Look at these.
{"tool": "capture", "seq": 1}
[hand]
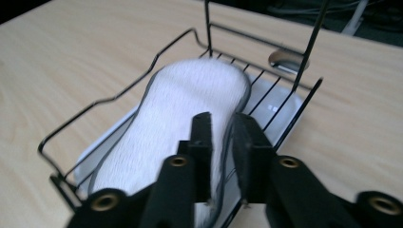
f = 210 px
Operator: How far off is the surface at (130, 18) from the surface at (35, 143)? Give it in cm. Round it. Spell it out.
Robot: twenty-six centimetres
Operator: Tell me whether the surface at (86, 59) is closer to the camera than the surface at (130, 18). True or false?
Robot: true
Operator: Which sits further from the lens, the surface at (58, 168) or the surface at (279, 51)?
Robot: the surface at (279, 51)
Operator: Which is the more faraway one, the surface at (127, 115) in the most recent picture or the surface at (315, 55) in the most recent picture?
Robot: the surface at (315, 55) in the most recent picture
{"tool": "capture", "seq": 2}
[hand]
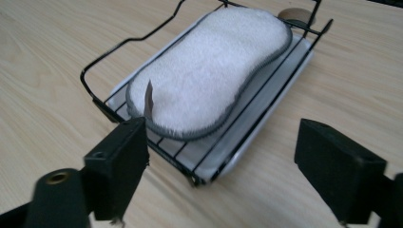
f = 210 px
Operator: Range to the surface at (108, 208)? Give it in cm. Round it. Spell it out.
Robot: seven centimetres
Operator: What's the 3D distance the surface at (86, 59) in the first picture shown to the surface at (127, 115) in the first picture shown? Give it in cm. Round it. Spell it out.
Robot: sixteen centimetres
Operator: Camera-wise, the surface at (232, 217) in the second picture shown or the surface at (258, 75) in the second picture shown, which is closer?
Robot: the surface at (232, 217) in the second picture shown
